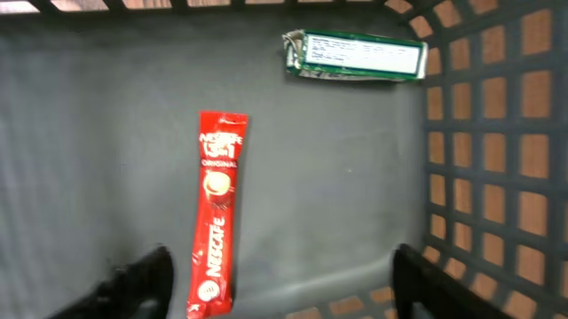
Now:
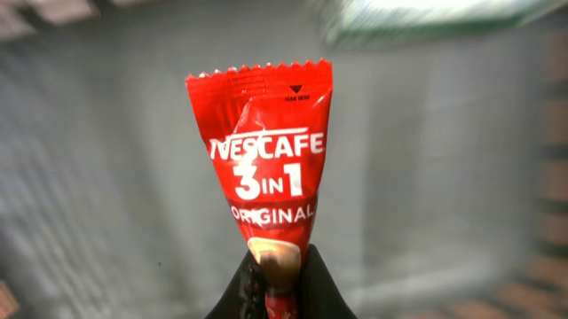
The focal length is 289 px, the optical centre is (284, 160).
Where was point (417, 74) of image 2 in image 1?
[330, 116]
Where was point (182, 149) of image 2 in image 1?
[153, 151]
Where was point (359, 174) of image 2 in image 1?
[291, 181]
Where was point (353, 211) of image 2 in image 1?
[285, 210]
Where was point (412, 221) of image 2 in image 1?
[326, 219]
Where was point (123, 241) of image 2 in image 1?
[74, 235]
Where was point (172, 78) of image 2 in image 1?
[157, 95]
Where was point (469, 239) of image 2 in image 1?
[363, 235]
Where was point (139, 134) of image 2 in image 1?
[118, 135]
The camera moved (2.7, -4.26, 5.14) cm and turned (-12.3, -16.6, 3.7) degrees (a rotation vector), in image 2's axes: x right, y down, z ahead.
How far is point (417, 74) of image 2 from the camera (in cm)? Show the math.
In image 1: (330, 116)
Lens distortion: small
With the camera's turn undone = (330, 116) rotated by (12.3, 16.6, -3.7) degrees = (423, 35)
Disparity in y = 35 − 74 = -39 px
Pixels from centre = 35 − 160 = -125 px
Depth = (focal length × move down − pixels from centre × move ahead) ÷ disparity = (289 × (-4.26) − (-125) × 5.14) ÷ (-39) = (-1231.14 − (-642.5)) ÷ (-39) = -588.64 ÷ (-39) = 15.1 cm
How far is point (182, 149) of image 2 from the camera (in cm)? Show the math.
In image 1: (153, 151)
Lens distortion: small
With the camera's turn undone = (153, 151) rotated by (12.3, 16.6, -3.7) degrees = (240, 96)
Disparity in x = 240 − 182 = 58 px
Pixels from centre = 240 − 284 = -44 px
Depth = (focal length × move right − pixels from centre × move ahead) ÷ disparity = (289 × 2.7 − (-44) × 5.14) ÷ 58 = (780.3 − (-226.16)) ÷ 58 = 1006.46 ÷ 58 = 17.4 cm
